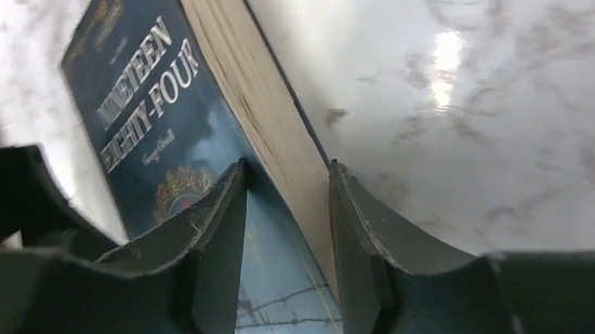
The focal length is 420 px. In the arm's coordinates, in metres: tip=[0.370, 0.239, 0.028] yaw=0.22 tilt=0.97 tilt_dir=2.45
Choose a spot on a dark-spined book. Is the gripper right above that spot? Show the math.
Dark-spined book: pixel (181, 92)
Spot straight below the gripper: (287, 173)
Offset right in the picture: about -0.041 m
Offset up in the picture: about 0.028 m
Picture right, in the arm's axes = (cos(yaw), sin(yaw)) = (cos(0.22), sin(0.22)) = (0.976, 0.218)
Picture up, in the arm's axes = (-sin(yaw), cos(yaw)) = (-0.218, 0.976)
Move = offset right * picture right + offset up * picture up = -0.041 * (0.976, 0.218) + 0.028 * (-0.218, 0.976) = (-0.046, 0.018) m
Target = tip + move = (0.370, 0.239) + (-0.046, 0.018) = (0.324, 0.257) m
Distance to move = sqrt((-0.046)^2 + 0.018^2) = 0.049 m
Lined up (within 0.02 m)? 0.049 >= 0.02, so no
